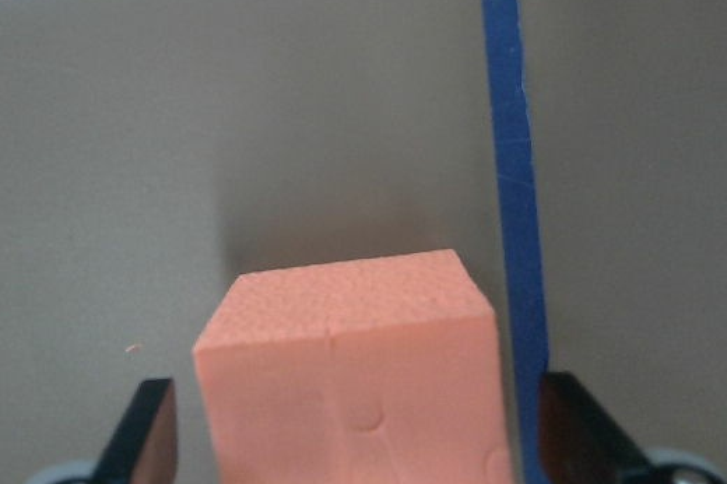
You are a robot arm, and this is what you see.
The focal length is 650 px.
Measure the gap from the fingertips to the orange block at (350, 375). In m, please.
0.044
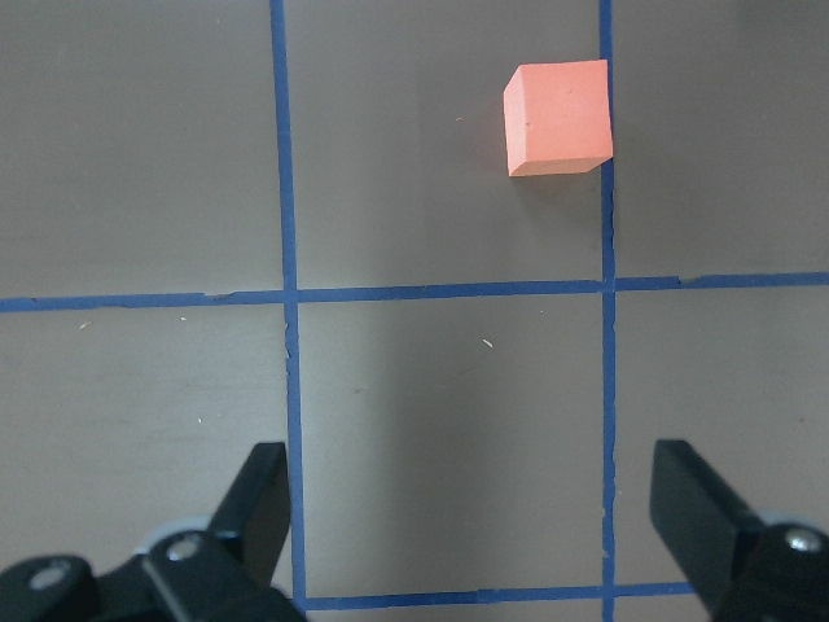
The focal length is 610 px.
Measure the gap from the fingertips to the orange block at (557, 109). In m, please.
0.298
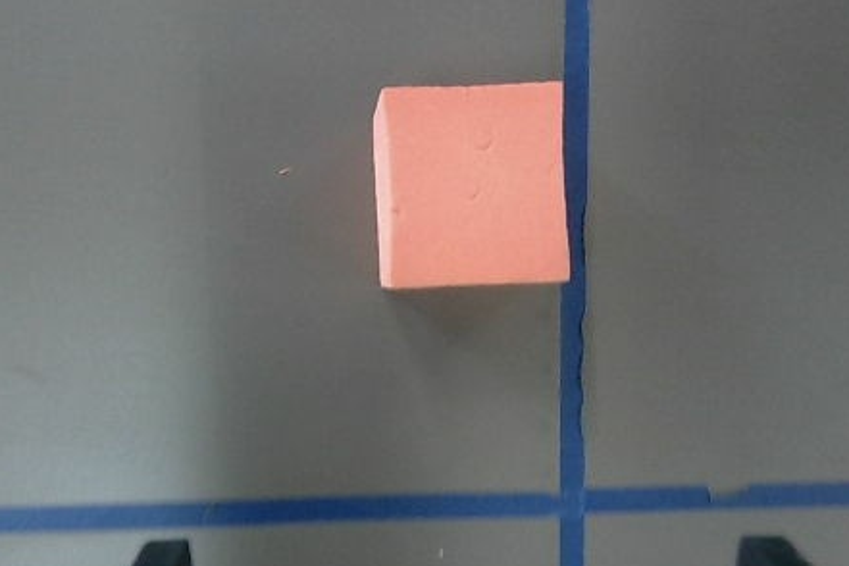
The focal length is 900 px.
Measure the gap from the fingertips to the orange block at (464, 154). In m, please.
0.162
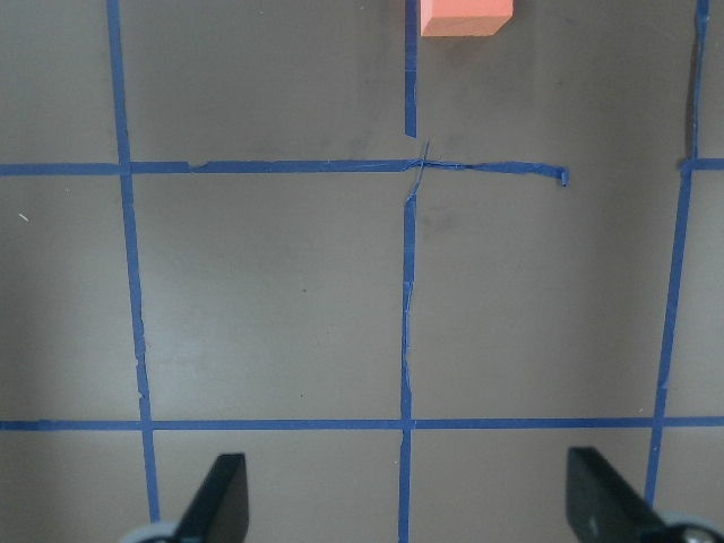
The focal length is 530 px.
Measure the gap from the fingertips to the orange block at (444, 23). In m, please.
0.336
